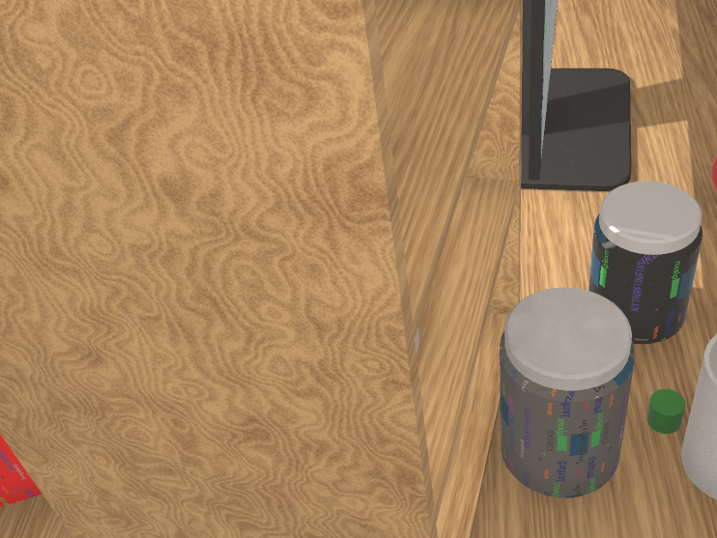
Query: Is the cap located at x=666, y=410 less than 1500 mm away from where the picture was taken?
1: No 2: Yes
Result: 2
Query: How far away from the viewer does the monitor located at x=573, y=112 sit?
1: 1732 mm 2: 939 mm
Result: 2
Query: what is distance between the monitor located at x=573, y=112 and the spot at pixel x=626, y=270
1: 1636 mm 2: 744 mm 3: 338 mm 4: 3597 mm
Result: 3
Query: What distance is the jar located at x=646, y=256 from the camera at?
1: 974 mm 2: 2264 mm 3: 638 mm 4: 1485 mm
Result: 3
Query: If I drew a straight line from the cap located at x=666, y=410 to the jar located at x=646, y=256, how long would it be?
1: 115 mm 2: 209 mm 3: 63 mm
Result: 1
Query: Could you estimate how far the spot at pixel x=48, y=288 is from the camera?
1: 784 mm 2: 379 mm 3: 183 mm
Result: 2
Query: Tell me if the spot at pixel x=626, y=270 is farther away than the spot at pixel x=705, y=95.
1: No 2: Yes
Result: 1
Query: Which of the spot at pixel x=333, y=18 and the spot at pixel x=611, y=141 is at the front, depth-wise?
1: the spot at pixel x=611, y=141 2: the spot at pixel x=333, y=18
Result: 2
